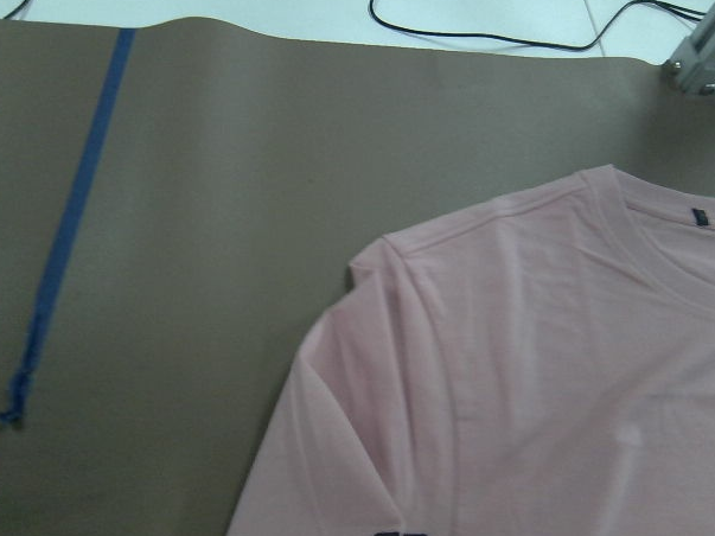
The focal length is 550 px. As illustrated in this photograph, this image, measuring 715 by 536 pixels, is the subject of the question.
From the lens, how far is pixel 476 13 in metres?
0.57

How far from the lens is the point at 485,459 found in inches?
9.64

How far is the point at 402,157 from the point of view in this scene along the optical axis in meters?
0.33

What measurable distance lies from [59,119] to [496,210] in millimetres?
253

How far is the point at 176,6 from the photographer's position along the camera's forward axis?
529 millimetres

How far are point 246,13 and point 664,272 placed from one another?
437 millimetres

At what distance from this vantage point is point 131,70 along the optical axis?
338mm

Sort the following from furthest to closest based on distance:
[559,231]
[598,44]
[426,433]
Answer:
[598,44]
[559,231]
[426,433]

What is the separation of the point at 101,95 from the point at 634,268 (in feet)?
1.05

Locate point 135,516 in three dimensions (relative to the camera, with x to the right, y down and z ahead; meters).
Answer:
(-0.089, 0.100, 0.221)

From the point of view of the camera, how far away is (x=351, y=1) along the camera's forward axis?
55.7cm

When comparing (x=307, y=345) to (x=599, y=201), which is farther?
(x=599, y=201)

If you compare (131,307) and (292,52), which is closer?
(131,307)

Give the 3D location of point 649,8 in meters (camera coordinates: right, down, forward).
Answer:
(0.321, -0.286, 0.602)

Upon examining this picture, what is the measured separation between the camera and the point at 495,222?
1.008 ft

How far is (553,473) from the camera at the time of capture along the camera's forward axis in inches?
9.64

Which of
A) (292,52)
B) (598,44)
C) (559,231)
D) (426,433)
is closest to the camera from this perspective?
(426,433)

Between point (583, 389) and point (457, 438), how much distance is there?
6.9cm

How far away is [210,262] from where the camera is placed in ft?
0.92

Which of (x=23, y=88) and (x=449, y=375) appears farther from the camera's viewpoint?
(x=23, y=88)

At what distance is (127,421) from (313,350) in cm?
8.6

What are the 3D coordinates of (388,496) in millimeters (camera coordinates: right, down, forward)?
(12, 90, 217)

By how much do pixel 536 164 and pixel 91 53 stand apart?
0.28 meters
